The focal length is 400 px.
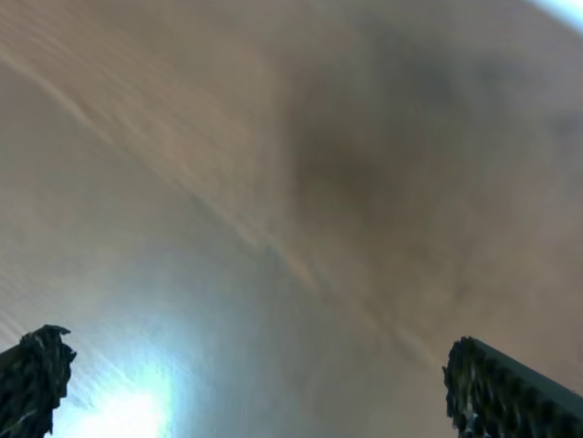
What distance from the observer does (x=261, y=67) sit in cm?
35.7

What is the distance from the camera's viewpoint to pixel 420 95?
1.207 feet

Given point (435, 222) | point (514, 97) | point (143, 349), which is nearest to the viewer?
point (143, 349)

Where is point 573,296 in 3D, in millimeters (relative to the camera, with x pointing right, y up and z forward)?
(238, -65, 357)

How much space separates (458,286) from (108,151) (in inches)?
12.59

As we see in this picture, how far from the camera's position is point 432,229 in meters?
0.353

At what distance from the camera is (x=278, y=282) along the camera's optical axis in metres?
0.334

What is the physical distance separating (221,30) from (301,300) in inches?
9.81

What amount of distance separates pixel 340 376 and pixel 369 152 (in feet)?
0.622

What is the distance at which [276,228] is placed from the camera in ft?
1.113

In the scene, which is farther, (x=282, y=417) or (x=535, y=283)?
(x=535, y=283)

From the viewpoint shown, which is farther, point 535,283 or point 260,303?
point 535,283

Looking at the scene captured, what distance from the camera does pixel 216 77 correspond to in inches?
13.87

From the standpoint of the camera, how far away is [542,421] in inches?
2.76

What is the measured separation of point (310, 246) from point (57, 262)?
0.212 meters

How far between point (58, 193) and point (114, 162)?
54 mm

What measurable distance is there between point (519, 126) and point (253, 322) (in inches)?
11.43

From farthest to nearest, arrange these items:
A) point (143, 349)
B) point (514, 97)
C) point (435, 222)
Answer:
1. point (514, 97)
2. point (435, 222)
3. point (143, 349)

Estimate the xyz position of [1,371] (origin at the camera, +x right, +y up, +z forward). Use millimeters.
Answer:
(-56, -30, 73)

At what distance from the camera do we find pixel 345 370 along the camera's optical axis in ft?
1.081

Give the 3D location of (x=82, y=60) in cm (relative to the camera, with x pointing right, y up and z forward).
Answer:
(-18.7, 14.2, 34.3)

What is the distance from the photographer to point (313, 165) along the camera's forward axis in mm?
350
